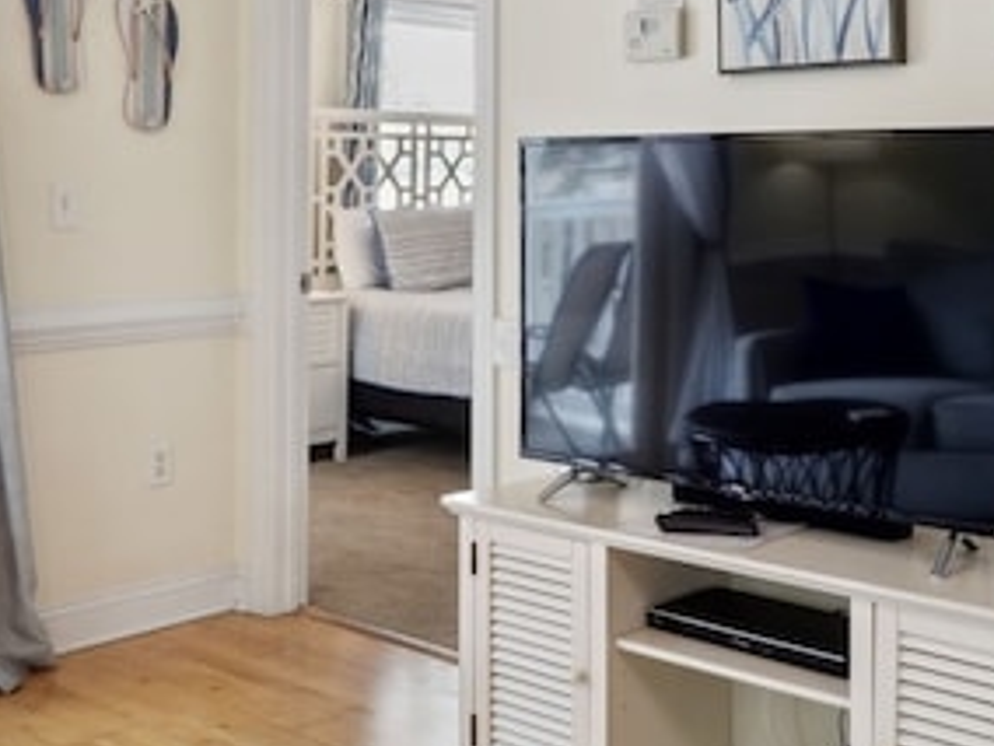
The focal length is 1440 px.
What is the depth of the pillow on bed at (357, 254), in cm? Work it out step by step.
Opposite edges: (350, 208), (366, 289)
Physical size ≈ 38.4 cm
Apparent size = √((366 - 350)² + (289 - 208)²) = 83 px
Distance = focal length · physical size / apparent size = 1440 · 38.4 / 83 = 666.2 cm
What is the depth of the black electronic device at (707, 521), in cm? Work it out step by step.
Opposite edges: (654, 518), (759, 522)
Physical size ≈ 19.1 cm
Apparent size = √((759 - 654)² + (522 - 518)²) = 105 px
Distance = focal length · physical size / apparent size = 1440 · 19.1 / 105 = 261.9 cm
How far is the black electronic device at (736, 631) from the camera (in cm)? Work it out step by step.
Opposite edges: (648, 607), (850, 649)
Physical size ≈ 37.1 cm
Apparent size = √((850 - 648)² + (649 - 607)²) = 206 px
Distance = focal length · physical size / apparent size = 1440 · 37.1 / 206 = 259.3 cm
